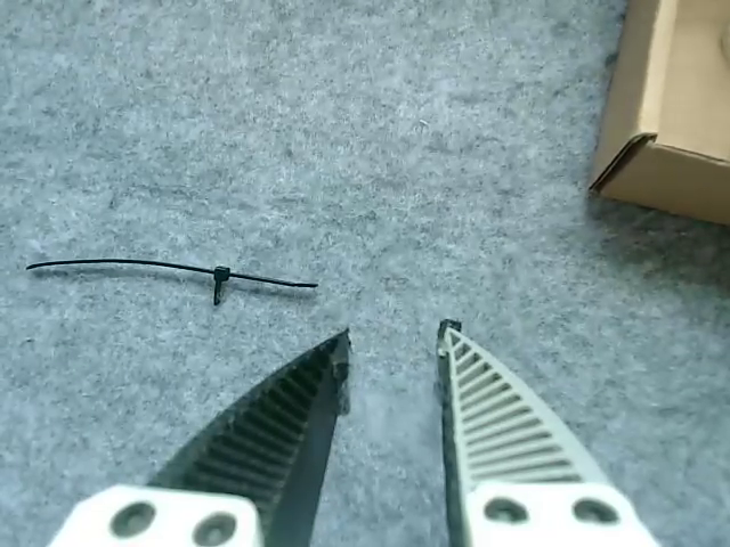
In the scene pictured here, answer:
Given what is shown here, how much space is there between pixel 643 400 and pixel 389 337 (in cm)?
8.2

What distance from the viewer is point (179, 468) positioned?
0.287 ft

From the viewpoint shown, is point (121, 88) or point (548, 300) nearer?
point (548, 300)

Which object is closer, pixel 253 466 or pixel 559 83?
pixel 253 466

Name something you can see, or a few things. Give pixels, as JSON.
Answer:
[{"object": "black cable tie", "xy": [218, 275]}]

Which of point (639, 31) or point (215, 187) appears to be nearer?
point (639, 31)

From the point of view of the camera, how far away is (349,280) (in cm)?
18.1

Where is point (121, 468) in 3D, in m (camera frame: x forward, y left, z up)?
(0.176, 0.083, -0.067)

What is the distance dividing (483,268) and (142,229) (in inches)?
4.97

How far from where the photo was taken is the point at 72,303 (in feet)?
0.625

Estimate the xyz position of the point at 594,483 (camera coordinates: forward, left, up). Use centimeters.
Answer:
(8.0, -3.6, -3.3)

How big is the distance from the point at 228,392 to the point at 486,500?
12.1cm

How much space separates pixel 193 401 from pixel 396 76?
14.0cm

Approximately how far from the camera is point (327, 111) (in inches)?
7.71

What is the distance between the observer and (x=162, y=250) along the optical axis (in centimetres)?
19.1

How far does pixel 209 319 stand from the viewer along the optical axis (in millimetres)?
184

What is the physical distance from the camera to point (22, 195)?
0.202m

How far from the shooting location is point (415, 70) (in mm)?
196
